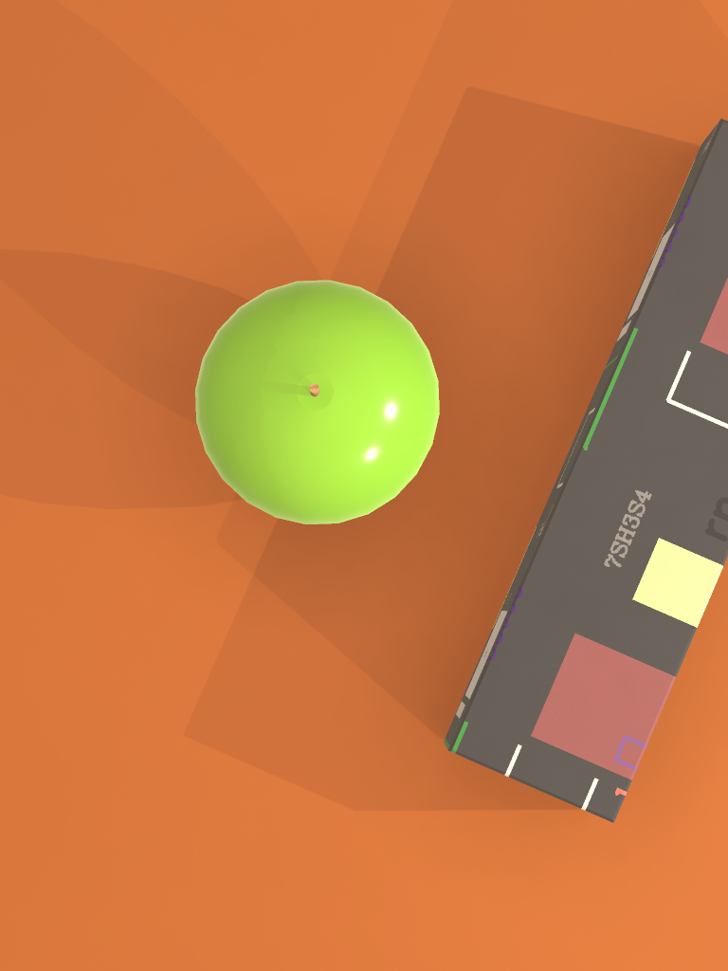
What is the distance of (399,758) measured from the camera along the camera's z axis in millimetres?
603

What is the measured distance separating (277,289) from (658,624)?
13.8 cm

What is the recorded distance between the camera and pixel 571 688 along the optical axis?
1.864 ft

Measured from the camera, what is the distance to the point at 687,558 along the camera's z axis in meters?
0.570

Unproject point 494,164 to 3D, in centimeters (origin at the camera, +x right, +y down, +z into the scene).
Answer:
(3.8, -9.4, 61.2)

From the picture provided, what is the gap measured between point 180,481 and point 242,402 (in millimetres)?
64

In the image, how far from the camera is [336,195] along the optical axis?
0.612m

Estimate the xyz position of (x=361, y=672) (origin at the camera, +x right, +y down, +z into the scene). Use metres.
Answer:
(-0.001, 0.054, 0.604)

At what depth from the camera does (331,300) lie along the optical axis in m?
0.558

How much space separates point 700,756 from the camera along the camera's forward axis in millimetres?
603

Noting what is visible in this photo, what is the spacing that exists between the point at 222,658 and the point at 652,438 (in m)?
0.140

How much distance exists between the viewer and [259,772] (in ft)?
1.978

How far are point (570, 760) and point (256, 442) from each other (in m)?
0.122

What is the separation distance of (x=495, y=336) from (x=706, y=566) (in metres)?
0.095

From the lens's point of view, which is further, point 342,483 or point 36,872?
point 36,872

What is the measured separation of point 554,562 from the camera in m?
0.570

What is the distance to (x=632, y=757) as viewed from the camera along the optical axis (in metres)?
0.567

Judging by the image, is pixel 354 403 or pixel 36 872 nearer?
pixel 354 403

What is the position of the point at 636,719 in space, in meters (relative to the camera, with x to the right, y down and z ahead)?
(0.074, 0.064, 0.568)

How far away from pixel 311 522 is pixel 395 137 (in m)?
0.122
